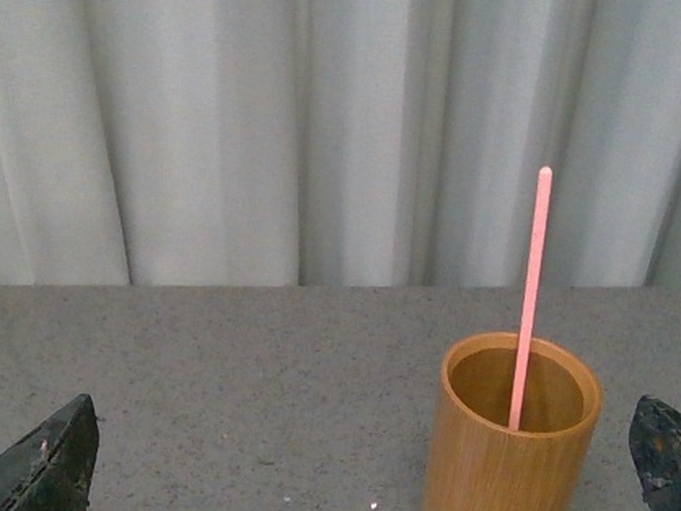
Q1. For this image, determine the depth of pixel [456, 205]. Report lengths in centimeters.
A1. Close to 67.1 centimeters.

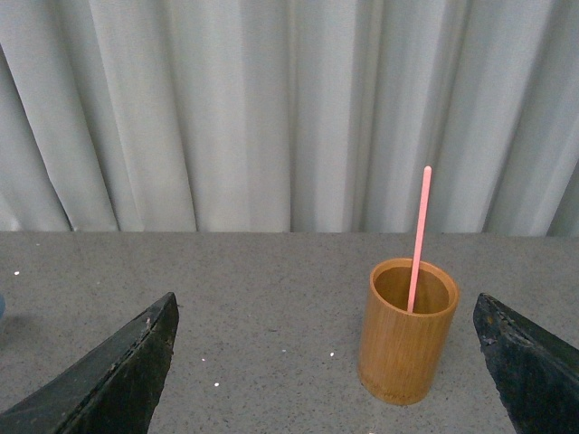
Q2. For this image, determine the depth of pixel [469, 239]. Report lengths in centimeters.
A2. Close to 63.4 centimeters.

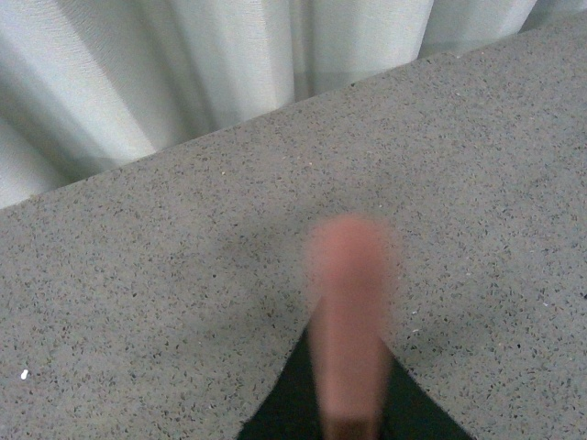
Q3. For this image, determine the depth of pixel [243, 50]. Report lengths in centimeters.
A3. Close to 27.2 centimeters.

